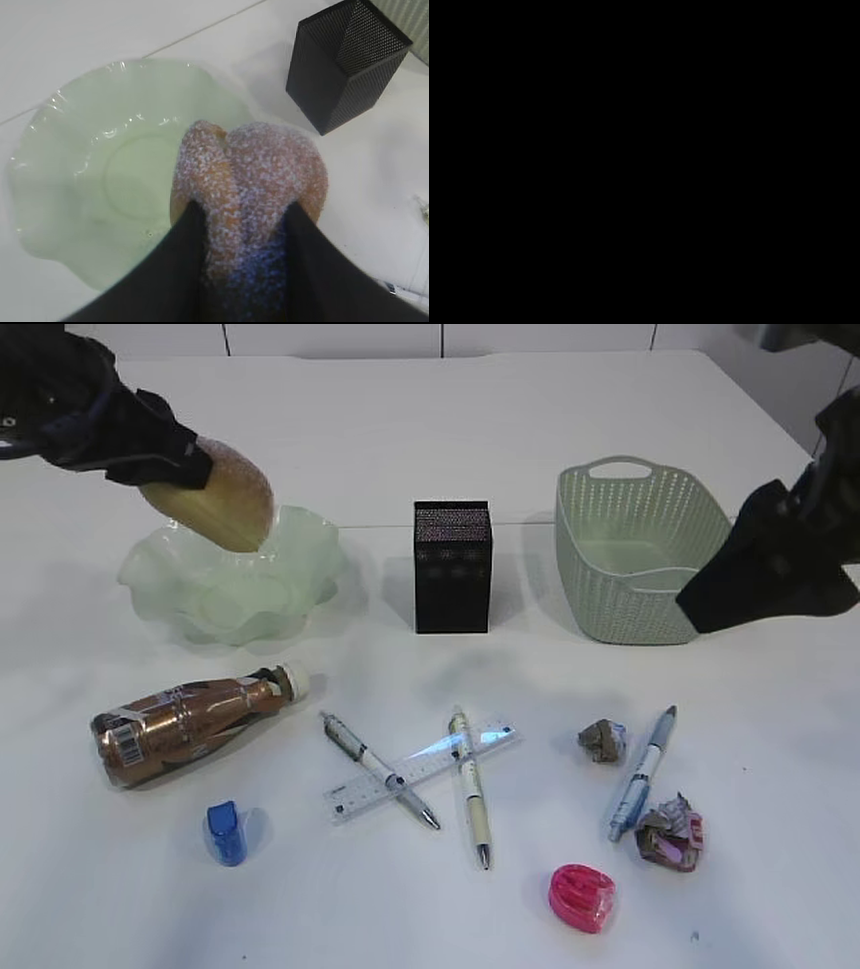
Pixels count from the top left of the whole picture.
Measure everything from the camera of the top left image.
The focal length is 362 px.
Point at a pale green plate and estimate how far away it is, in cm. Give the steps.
Pixel: (67, 189)
Edges: (34, 255), (189, 63)
Size in pixels = sqrt((189 - 34)^2 + (255 - 63)^2) = 247 px
True size: about 21.4 cm
Distance = focal length * true size / size in pixels = 362 * 21.4 / 247 = 31.4 cm
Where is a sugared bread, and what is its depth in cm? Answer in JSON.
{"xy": [247, 174], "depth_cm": 11.0}
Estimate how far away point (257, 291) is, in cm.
9.8
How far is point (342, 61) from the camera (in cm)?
40.2
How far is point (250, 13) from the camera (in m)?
0.472
